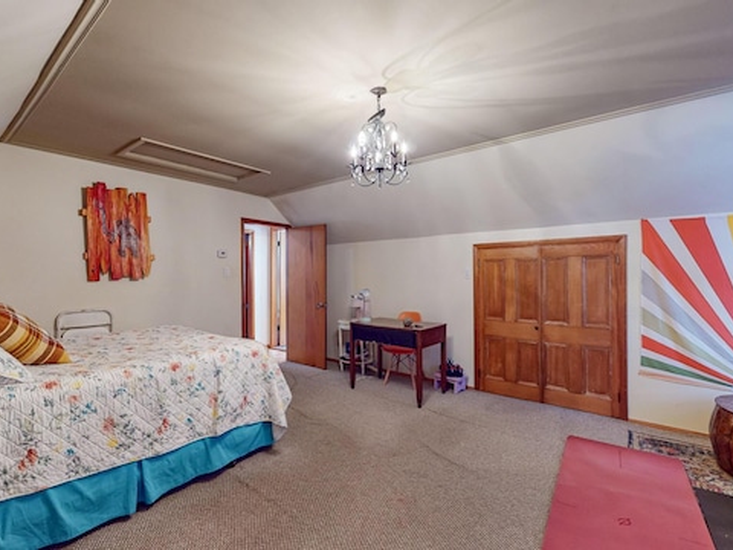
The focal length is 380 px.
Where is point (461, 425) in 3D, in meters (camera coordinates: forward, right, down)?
(3.46, 0.85, 1.35)

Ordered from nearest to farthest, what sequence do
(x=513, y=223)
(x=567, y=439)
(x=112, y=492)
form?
(x=112, y=492) < (x=567, y=439) < (x=513, y=223)

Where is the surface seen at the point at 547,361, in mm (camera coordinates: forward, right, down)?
(4076, 1900, 910)

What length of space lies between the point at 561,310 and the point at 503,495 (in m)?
2.24

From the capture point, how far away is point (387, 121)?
2.85 meters

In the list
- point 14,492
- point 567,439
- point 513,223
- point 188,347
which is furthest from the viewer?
point 513,223

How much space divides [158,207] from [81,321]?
1.37 metres

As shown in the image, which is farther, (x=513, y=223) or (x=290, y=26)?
(x=513, y=223)

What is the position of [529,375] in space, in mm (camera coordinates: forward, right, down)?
(4170, 1749, 1081)

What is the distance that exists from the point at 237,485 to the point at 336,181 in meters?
3.23

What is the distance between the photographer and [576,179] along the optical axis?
3.42 metres

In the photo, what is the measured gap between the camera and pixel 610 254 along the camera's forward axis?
3.73 m

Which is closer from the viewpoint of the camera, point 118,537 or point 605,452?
point 118,537

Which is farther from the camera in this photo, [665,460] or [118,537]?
[665,460]

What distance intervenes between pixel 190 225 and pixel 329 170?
175cm

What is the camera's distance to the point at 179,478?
2.34 m

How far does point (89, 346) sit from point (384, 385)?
304 cm

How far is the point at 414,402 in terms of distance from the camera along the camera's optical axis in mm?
4028

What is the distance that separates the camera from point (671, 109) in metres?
2.68

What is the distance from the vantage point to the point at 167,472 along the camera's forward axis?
2.29 metres

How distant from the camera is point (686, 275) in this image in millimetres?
3385

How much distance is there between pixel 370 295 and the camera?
549cm

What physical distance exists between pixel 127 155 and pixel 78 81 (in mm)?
1387
